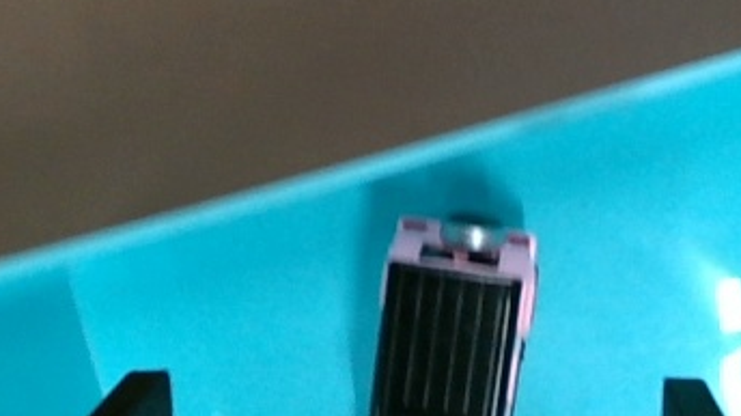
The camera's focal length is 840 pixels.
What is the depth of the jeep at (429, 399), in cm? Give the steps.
Physical size ≈ 4.5 cm
Edge pixels: (374, 392), (510, 411)
Size in the image = √((510 - 374)² + (411 - 392)²) = 137 px
Depth = focal length · physical size / size in the image = 840 · 4.5 / 137 = 27.6 cm
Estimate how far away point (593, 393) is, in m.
0.311
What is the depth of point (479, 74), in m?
0.309
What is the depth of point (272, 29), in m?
0.313
